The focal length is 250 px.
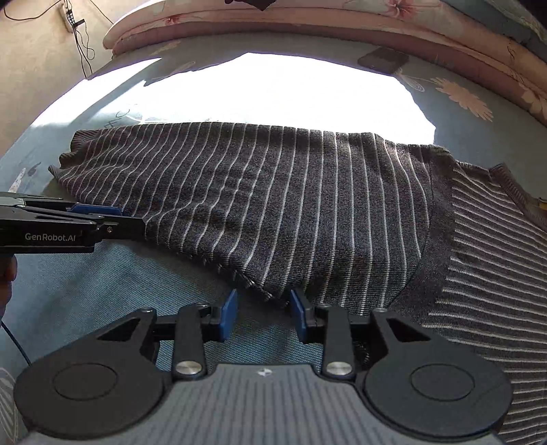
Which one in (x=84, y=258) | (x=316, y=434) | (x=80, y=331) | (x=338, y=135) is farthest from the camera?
(x=338, y=135)

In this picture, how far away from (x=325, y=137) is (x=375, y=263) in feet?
0.499

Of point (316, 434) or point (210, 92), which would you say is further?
point (210, 92)

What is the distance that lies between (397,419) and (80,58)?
65.15 inches

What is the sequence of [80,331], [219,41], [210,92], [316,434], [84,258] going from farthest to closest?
[219,41], [210,92], [84,258], [80,331], [316,434]

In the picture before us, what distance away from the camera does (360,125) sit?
0.278 metres

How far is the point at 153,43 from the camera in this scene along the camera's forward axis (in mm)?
647

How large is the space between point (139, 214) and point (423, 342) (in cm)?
24.1

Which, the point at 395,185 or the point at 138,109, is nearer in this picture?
the point at 395,185

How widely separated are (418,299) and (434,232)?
0.068m

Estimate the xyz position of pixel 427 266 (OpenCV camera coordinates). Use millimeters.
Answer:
(131, 25, 173)

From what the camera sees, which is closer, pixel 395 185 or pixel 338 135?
pixel 395 185

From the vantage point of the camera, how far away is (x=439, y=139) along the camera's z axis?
26.2 centimetres

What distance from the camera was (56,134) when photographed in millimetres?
380

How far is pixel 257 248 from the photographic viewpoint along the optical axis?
0.193 m

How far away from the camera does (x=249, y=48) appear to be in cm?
46.4

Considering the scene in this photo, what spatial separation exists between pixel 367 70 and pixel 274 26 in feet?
1.127

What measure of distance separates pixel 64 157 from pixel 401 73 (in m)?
0.622

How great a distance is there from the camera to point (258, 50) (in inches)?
17.72

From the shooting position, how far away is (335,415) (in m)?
0.042

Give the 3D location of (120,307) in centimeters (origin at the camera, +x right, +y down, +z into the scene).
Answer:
(-12.3, 6.2, 18.7)

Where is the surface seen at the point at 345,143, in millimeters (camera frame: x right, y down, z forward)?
(88, -99, 255)

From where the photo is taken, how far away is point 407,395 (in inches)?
1.69
